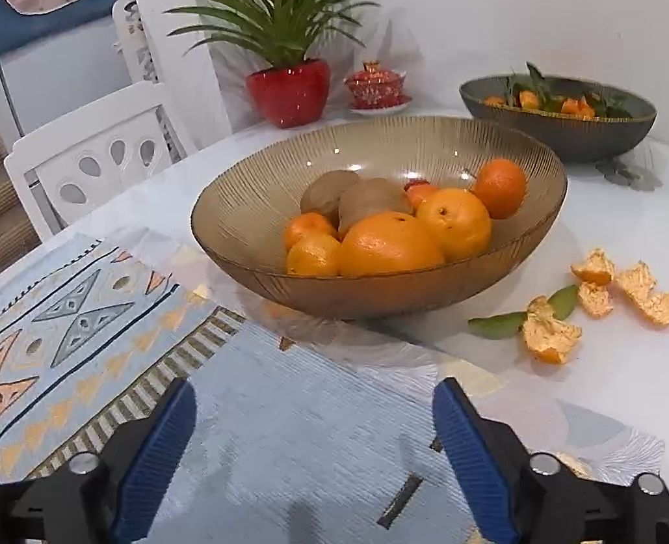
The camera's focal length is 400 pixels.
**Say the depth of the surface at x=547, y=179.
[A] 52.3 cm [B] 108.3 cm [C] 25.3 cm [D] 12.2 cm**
[C] 25.3 cm

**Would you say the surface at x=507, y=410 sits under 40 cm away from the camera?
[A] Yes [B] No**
[A] Yes

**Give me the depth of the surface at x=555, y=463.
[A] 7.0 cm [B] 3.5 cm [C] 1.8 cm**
[A] 7.0 cm

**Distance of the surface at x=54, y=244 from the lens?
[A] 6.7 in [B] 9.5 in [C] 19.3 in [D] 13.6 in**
[C] 19.3 in

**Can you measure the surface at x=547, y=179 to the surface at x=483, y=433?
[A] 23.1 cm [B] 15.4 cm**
[A] 23.1 cm

